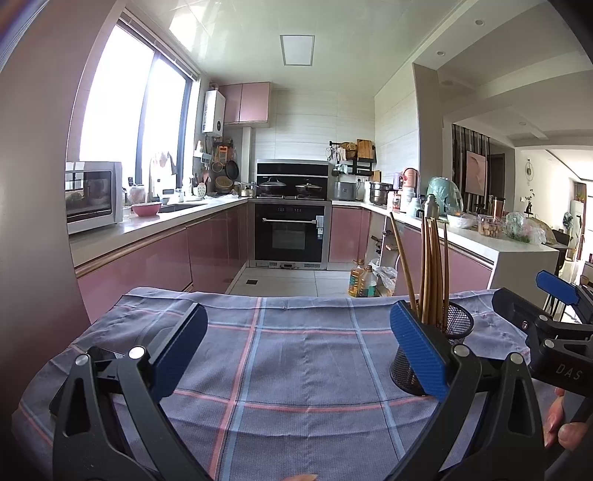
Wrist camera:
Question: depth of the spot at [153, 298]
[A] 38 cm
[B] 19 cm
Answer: A

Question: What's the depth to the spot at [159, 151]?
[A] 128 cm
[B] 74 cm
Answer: A

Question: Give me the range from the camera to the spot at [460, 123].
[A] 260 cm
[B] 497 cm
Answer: A

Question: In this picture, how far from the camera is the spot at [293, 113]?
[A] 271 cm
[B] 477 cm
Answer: A

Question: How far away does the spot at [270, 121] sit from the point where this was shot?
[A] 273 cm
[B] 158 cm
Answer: A

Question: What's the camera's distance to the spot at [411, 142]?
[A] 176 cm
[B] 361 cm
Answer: A

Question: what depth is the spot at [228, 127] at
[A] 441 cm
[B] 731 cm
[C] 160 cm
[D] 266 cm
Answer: D

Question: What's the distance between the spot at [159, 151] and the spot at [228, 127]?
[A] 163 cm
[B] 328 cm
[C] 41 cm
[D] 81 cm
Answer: A

